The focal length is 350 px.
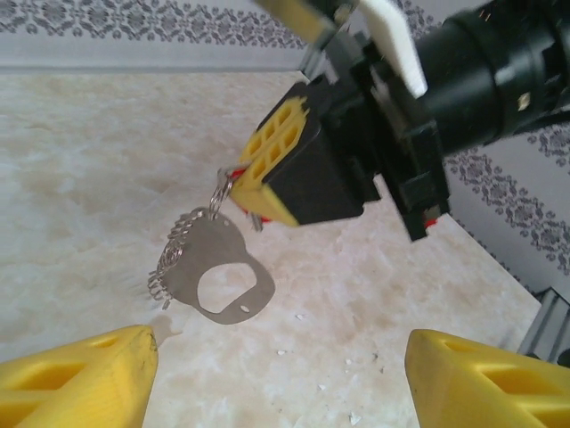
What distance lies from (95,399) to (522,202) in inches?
30.66

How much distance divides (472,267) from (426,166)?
564mm

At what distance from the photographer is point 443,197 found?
0.145m

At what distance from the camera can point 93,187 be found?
415mm

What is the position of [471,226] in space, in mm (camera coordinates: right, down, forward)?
(410, 21, 741)

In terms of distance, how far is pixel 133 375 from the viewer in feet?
0.267

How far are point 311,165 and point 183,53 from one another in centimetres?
62.5

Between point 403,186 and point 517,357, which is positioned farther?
point 403,186

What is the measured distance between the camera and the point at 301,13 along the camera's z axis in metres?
0.117

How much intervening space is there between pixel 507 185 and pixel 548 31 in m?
0.635

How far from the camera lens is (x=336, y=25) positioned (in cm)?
12.2

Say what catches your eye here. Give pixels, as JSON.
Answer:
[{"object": "keyring", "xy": [219, 193]}]

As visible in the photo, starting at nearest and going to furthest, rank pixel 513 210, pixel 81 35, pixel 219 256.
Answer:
1. pixel 219 256
2. pixel 81 35
3. pixel 513 210

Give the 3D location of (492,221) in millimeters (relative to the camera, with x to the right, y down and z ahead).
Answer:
(435, 9, 709)

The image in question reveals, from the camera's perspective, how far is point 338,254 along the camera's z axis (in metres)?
0.501

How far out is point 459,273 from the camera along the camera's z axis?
0.583m

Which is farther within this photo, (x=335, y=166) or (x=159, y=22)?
(x=159, y=22)

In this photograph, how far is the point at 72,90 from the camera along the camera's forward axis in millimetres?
508
